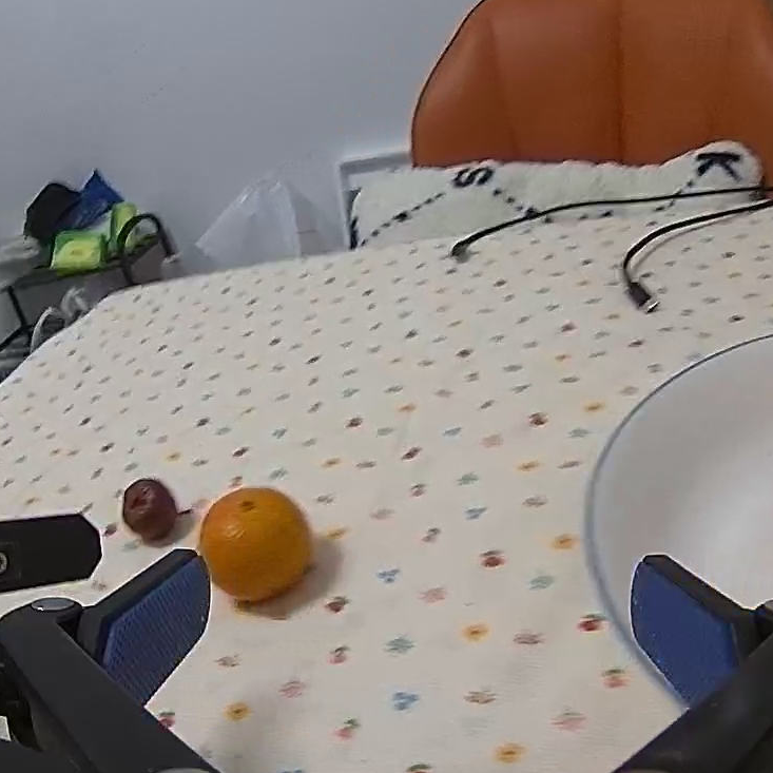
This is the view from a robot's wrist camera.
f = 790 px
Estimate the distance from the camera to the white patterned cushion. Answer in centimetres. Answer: 88.5 cm from the camera.
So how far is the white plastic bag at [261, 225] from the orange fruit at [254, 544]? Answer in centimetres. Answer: Straight line: 148.1 cm.
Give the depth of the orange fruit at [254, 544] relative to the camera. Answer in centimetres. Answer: The camera is 26.2 cm from the orange fruit at [254, 544].
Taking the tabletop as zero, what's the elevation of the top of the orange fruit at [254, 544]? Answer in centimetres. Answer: It reaches 3.6 cm.
